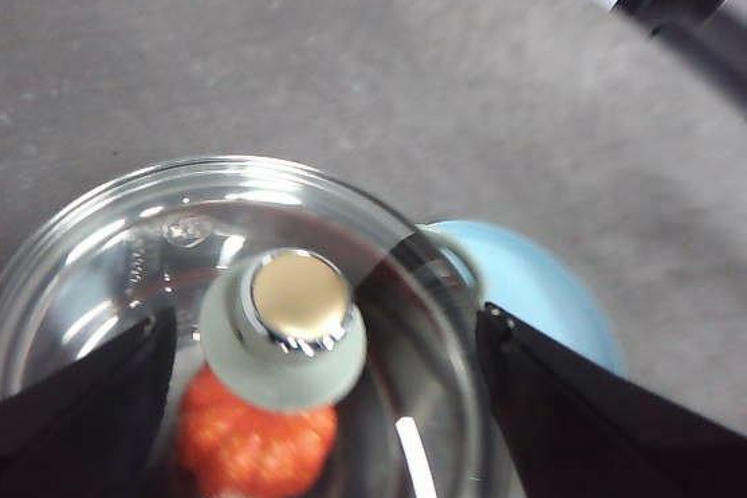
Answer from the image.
- left or right the orange pumpkin near 254,457: left
- the orange pumpkin near 254,457 vertical misalignment, end effector frame: down: 128 mm
- end effector tip to the lid near 346,291 distance: 117 mm
- tool tip to the orange pumpkin near 254,457 along axis: 98 mm
